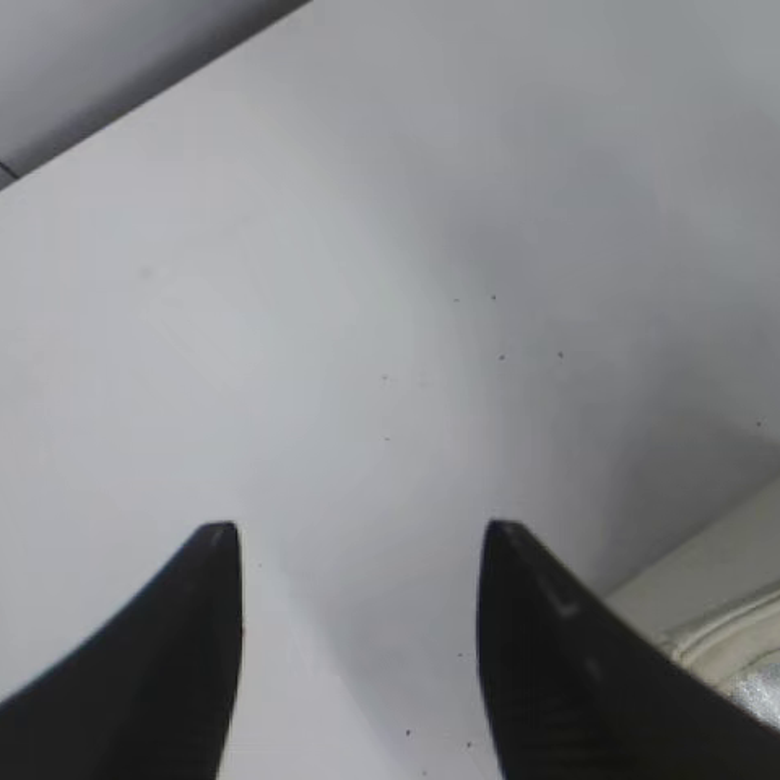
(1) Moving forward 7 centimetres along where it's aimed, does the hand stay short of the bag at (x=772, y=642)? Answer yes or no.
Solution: yes
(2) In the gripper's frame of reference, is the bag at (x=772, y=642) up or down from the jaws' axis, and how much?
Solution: down: 3.6 inches
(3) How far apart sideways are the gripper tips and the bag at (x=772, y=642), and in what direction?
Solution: right: 4.9 inches
